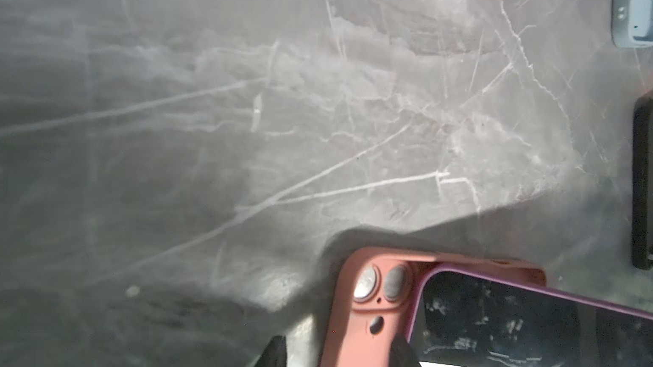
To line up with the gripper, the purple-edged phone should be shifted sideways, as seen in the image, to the left.
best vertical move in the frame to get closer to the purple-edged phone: down
